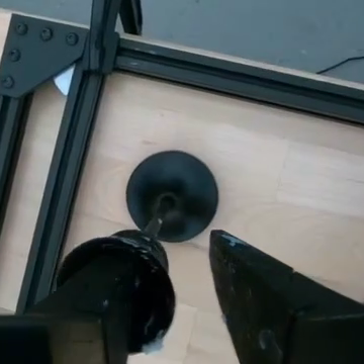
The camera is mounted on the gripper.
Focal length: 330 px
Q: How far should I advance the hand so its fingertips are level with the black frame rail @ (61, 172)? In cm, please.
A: 13.6 cm.
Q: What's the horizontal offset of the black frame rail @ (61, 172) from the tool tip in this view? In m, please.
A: Left: 0.070 m.
